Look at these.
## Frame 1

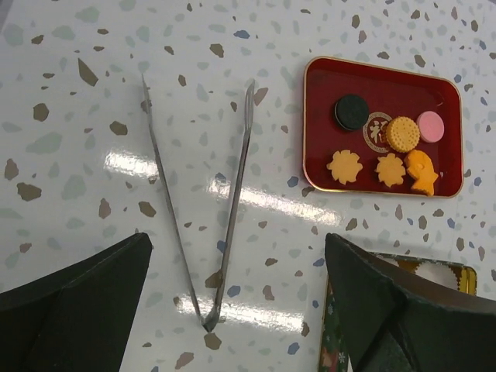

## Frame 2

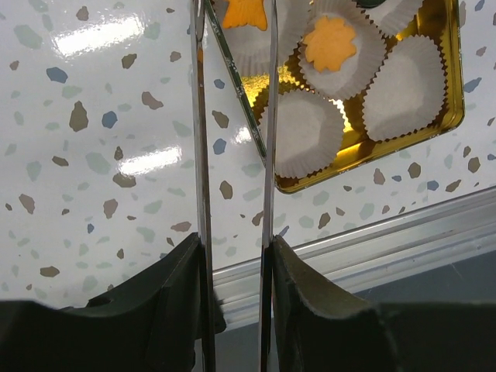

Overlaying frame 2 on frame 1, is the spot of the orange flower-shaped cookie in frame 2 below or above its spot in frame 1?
Above
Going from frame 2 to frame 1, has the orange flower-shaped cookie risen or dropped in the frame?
Dropped
